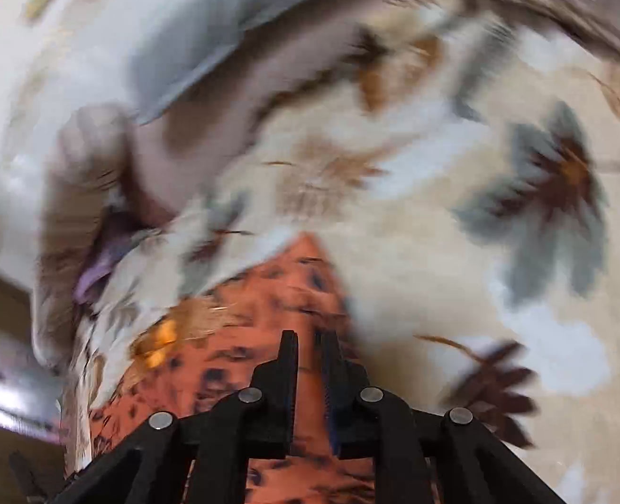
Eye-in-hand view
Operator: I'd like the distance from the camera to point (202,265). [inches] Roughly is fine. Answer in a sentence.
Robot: Its depth is about 14 inches.
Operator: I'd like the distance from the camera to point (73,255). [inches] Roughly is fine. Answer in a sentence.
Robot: Its depth is about 17 inches.
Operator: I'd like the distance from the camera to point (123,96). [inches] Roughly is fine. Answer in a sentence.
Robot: Its depth is about 22 inches.
